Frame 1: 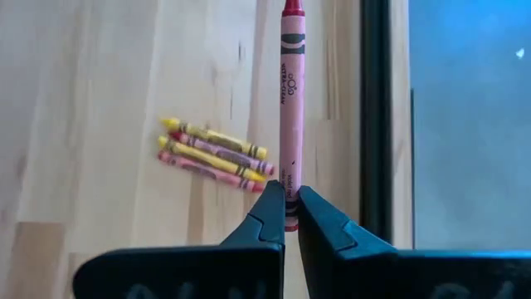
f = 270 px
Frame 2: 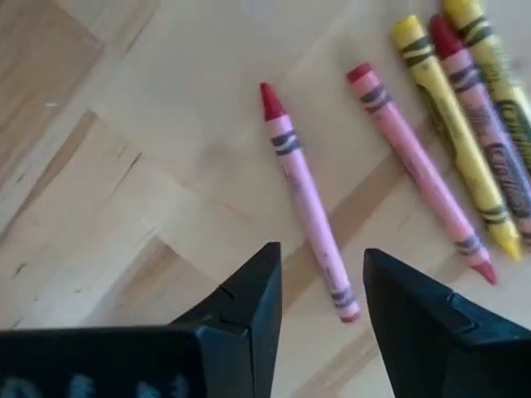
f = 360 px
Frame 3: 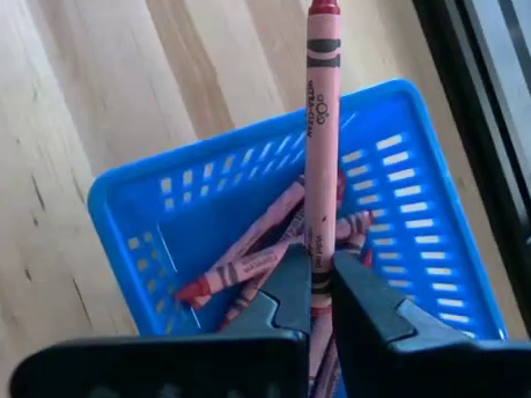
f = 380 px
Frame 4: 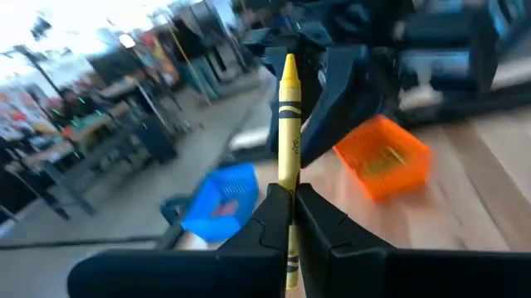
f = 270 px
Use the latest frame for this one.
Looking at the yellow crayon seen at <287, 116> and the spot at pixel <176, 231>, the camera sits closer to the yellow crayon seen at <287, 116>.
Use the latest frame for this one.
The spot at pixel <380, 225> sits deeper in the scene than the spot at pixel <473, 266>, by 33.9 cm.
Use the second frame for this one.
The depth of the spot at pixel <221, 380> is 4.6 cm.
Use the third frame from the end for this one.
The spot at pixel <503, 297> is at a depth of 12.8 cm.
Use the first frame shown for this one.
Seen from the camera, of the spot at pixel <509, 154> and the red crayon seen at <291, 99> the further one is the spot at pixel <509, 154>.
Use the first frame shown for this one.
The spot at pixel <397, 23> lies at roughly 23.1 cm from the camera.
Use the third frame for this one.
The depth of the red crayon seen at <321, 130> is 9.0 cm.
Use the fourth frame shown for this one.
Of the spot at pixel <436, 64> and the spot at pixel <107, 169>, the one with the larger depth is the spot at pixel <107, 169>.
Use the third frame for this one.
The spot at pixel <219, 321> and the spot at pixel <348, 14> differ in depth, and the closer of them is the spot at pixel <219, 321>.
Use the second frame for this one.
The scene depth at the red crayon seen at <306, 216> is 13.0 cm.
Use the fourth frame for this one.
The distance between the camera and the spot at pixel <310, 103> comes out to 21.7 cm.
